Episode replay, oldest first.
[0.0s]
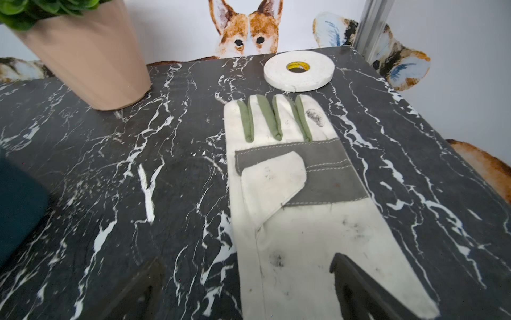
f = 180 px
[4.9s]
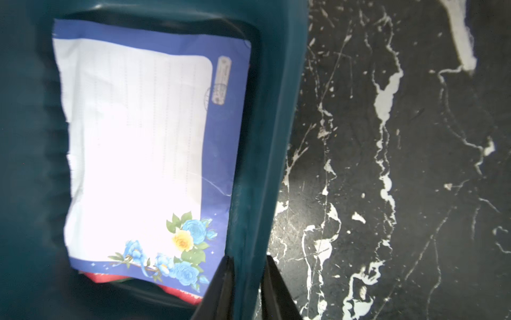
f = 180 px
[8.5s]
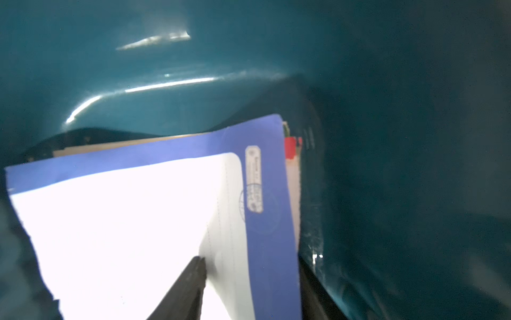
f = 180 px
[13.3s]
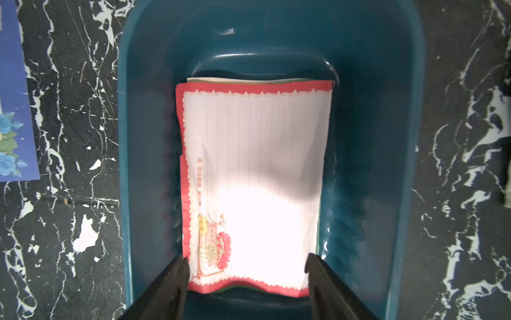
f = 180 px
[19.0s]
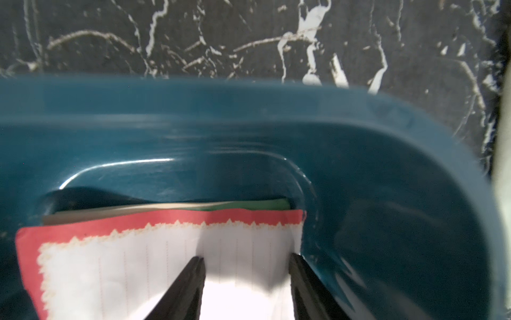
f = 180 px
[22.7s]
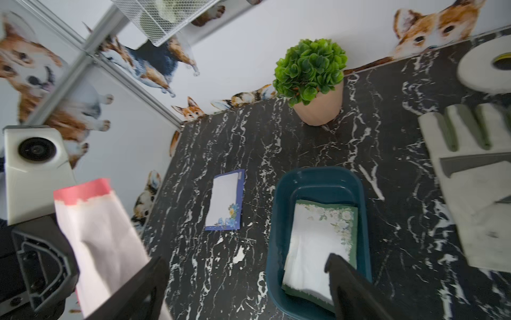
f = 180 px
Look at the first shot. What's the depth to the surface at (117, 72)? 0.257 metres
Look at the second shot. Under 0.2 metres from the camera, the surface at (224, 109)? yep
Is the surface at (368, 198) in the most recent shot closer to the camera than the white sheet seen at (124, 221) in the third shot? nope
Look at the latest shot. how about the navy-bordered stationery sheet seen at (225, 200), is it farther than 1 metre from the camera nope
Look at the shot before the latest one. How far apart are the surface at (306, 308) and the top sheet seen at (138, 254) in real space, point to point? 0.073 metres
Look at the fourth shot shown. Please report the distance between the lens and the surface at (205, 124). 0.145 metres
